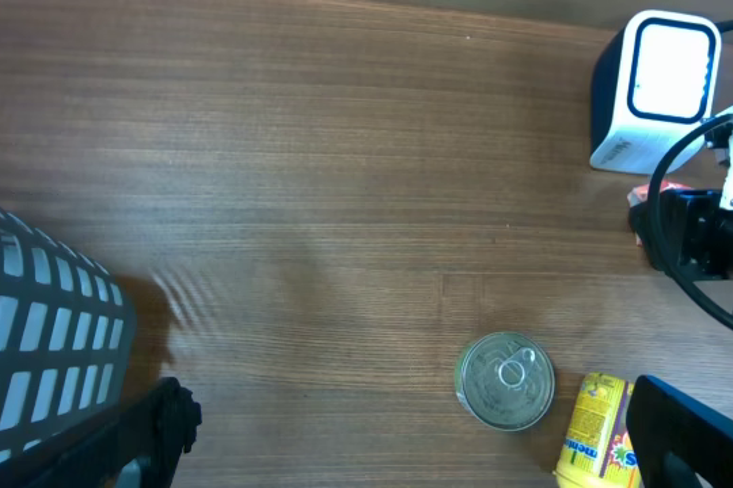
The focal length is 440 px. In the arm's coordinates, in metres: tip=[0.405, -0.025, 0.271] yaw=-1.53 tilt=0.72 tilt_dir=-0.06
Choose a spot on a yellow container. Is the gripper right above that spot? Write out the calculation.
Yellow container: at (596, 465)
Where the gripper would land: (378, 372)
Gap right in the picture ≈ 0.159 m
Gap up in the picture ≈ -0.065 m
Picture right, in the arm's axes = (cos(yaw), sin(yaw)) = (cos(-1.53), sin(-1.53)) = (0.041, -0.999)
Picture up, in the arm's axes = (-sin(yaw), cos(yaw)) = (0.999, 0.041)
Move = gap right × picture right + gap up × picture up = 0.159 × (0.041, -0.999) + (-0.065) × (0.999, 0.041) = (-0.058, -0.162) m
Goal = tip + move = (0.405, -0.025) + (-0.058, -0.162) = (0.347, -0.187) m
Length of the move = √((-0.058)² + (-0.162)²) = 0.172 m
Lined up (within 0.02 m)? 0.172 ≥ 0.02, so no
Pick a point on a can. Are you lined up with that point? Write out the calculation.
Can: at (504, 373)
Where the gripper would land: (378, 372)
Gap right in the picture ≈ 0.098 m
Gap up in the picture ≈ 0.000 m
Picture right, in the arm's axes = (cos(yaw), sin(yaw)) = (cos(-1.53), sin(-1.53)) = (0.041, -0.999)
Picture up, in the arm's axes = (-sin(yaw), cos(yaw)) = (0.999, 0.041)
Move = gap right × picture right + gap up × picture up = 0.098 × (0.041, -0.999) + 0.000 × (0.999, 0.041) = (0.004, -0.098) m
Goal = tip + move = (0.405, -0.025) + (0.004, -0.098) = (0.409, -0.123) m
Length of the move = √(0.004² + (-0.098)²) = 0.098 m
Lined up (within 0.02 m)? 0.098 ≥ 0.02, so no
